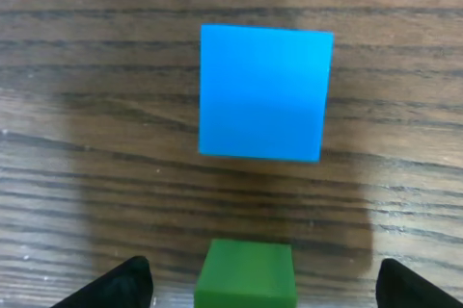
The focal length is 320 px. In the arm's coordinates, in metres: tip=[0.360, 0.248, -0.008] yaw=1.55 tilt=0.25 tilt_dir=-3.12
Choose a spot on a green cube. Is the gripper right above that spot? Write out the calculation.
Green cube: pixel (245, 290)
Where the gripper would land: (263, 273)
Gap right in the picture ≈ -0.004 m
Gap up in the picture ≈ 0.006 m (as if seen from straight overhead; perspective puts the point's pixel below the landing spot)
Picture right, in the arm's axes = (cos(yaw), sin(yaw)) = (cos(1.55), sin(1.55)) = (0.021, 1.000)
Picture up, in the arm's axes = (-sin(yaw), cos(yaw)) = (-1.000, 0.021)
Move = gap right × picture right + gap up × picture up = -0.004 × (0.021, 1.000) + 0.006 × (-1.000, 0.021) = (-0.006, -0.004) m
Goal = tip + move = (0.360, 0.248) + (-0.006, -0.004) = (0.354, 0.244) m
Distance to move = √((-0.006)² + (-0.004)²) = 0.007 m
Lined up (within 0.02 m)? 0.007 < 0.02, so yes
